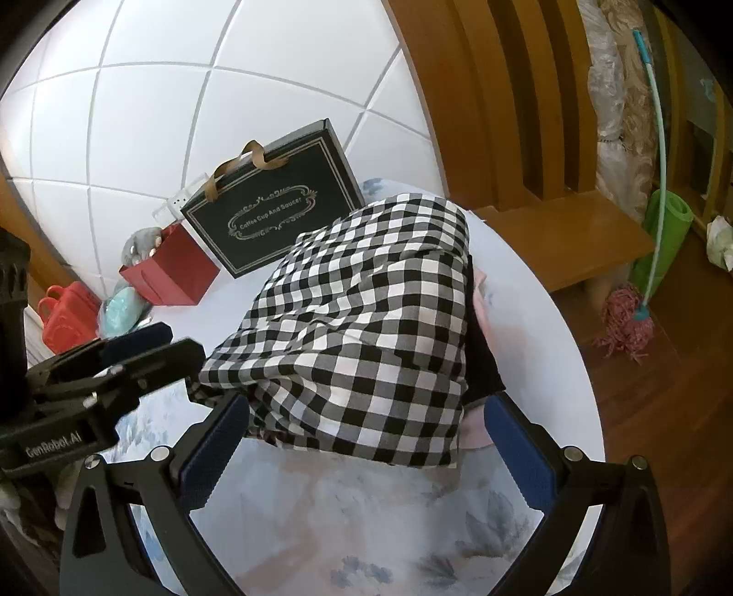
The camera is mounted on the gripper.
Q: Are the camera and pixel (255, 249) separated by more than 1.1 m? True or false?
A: false
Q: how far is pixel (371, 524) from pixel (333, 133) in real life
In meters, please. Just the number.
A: 0.508
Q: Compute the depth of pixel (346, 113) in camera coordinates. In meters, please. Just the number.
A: 0.572
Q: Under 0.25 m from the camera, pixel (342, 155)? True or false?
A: false
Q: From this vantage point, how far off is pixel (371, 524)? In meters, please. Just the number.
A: 0.215
